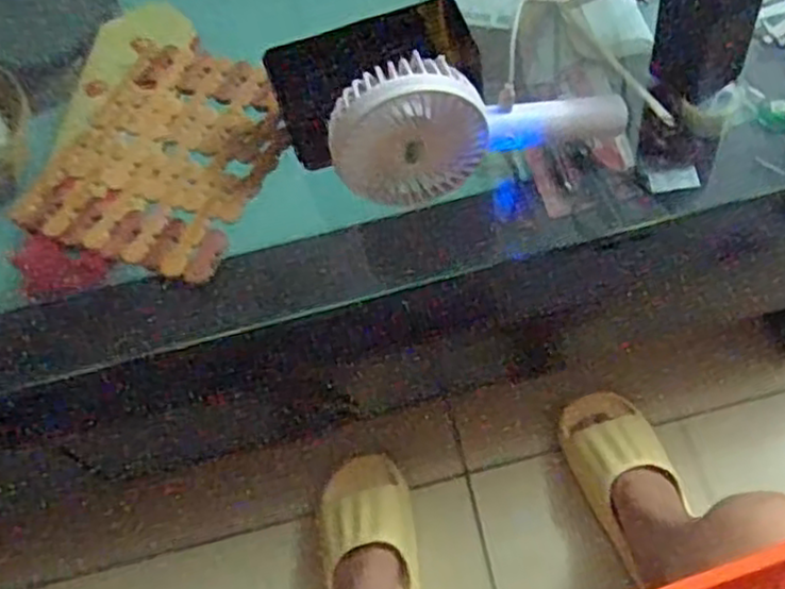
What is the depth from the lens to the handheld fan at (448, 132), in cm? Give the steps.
Edge pixels: (353, 192), (620, 96)
Real size across the line of sight ≈ 18.9 cm
Size in the image = √((620 - 353)² + (192 - 96)²) = 284 px
Focal length ≈ 780 px
Depth = focal length × real size / size in the image = 780 × 18.9 / 284 = 51.9 cm
